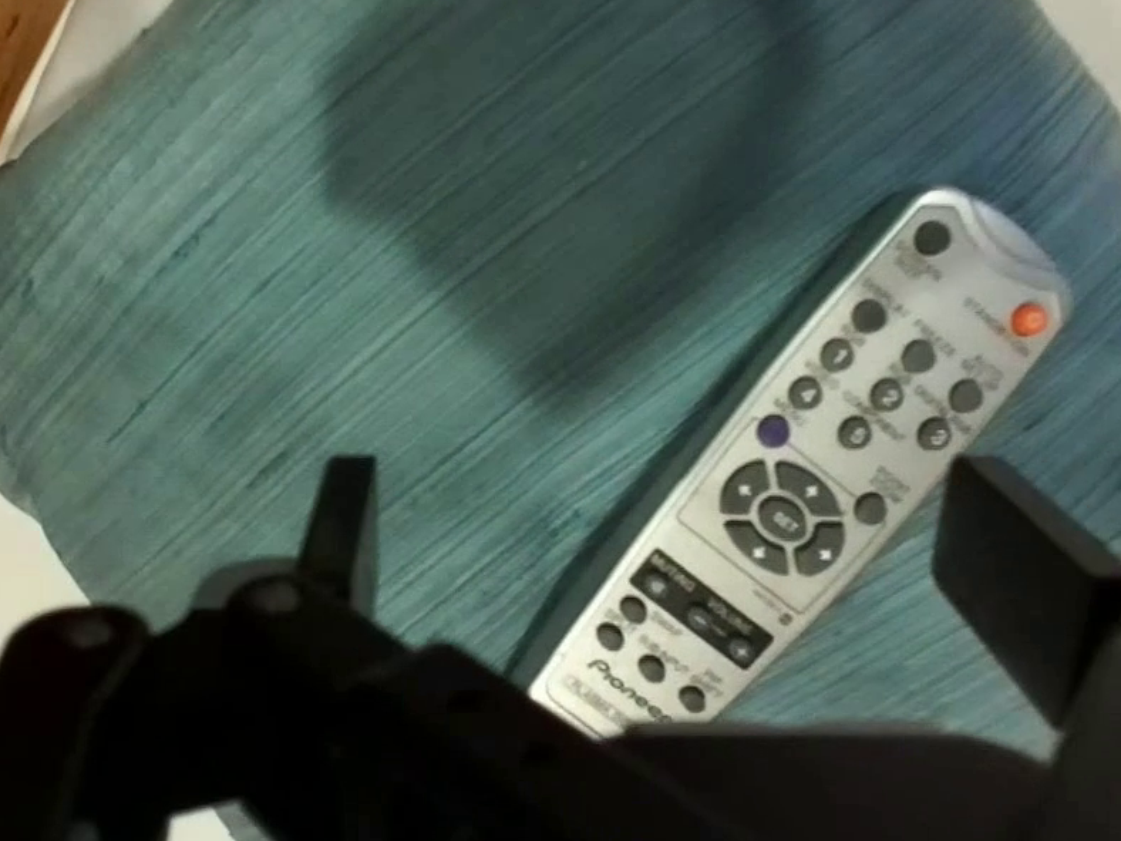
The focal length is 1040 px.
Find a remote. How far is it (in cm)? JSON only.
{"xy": [914, 337], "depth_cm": 22.8}
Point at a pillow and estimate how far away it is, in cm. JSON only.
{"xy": [427, 209], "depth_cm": 24.3}
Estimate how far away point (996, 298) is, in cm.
22.9
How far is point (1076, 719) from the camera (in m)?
0.09
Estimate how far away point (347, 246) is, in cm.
24.7
